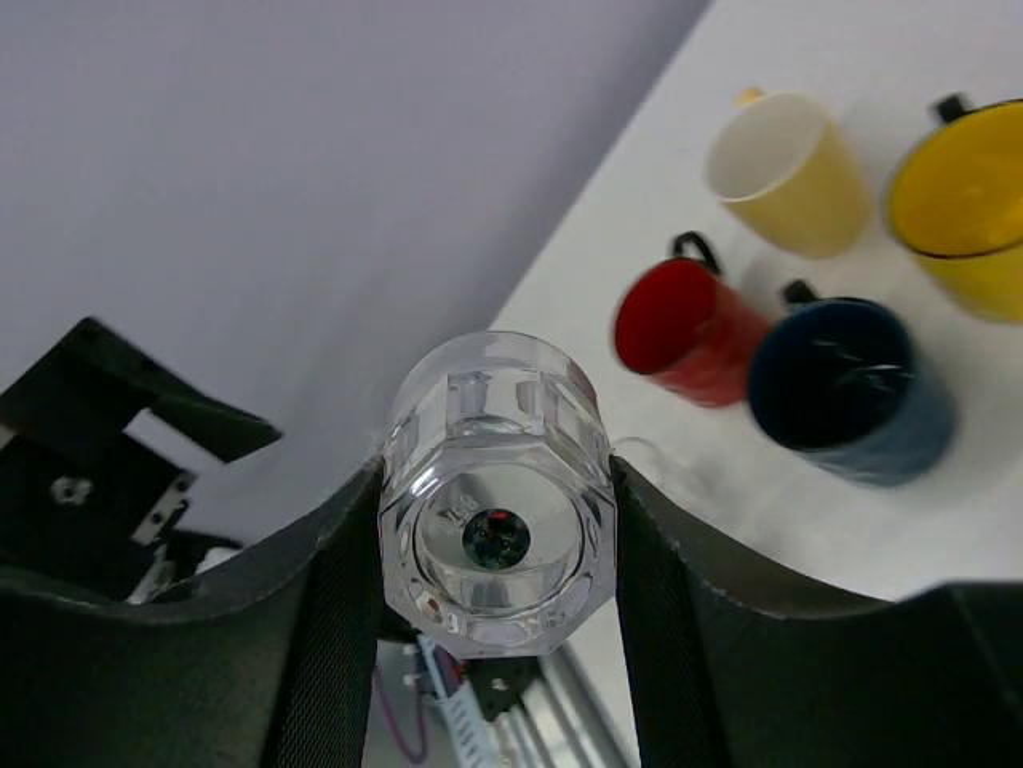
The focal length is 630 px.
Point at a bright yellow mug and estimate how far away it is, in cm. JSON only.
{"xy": [956, 188], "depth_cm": 34.3}
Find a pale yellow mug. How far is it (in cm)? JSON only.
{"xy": [776, 199], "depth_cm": 38.3}
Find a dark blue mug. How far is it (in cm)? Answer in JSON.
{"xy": [847, 392], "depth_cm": 38.6}
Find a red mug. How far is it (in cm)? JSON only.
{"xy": [688, 332], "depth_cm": 49.2}
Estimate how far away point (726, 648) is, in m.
0.066
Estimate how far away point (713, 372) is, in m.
0.419
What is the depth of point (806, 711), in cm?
5.5
